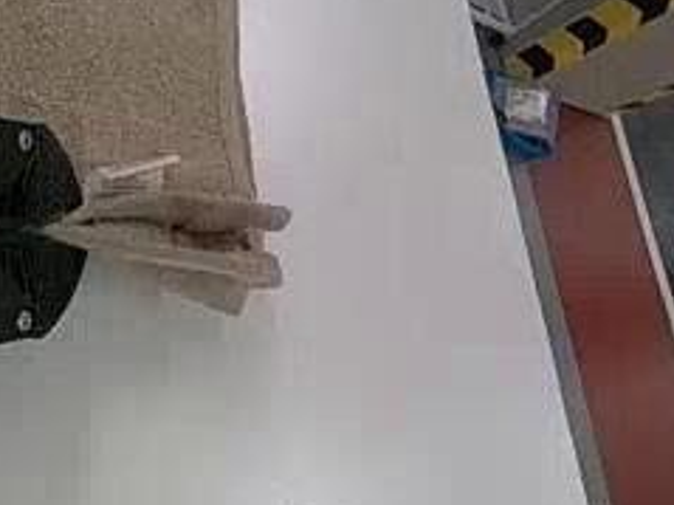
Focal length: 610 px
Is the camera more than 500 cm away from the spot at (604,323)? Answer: no
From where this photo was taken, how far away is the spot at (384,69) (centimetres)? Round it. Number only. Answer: 38
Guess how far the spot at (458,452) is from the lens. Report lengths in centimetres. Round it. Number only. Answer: 33
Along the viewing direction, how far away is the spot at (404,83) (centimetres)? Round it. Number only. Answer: 39
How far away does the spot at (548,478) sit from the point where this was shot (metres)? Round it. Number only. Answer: 0.38
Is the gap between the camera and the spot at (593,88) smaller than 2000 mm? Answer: no
